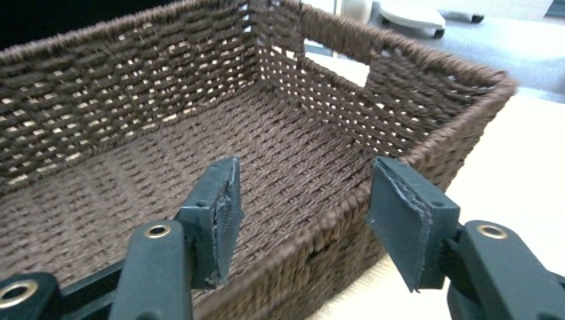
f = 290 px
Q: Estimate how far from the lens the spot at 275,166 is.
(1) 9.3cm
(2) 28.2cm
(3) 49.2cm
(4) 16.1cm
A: 2
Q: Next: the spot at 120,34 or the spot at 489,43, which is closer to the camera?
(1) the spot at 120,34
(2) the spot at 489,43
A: 1
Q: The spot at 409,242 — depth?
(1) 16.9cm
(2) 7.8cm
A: 2
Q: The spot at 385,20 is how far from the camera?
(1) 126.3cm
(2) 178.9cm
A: 2
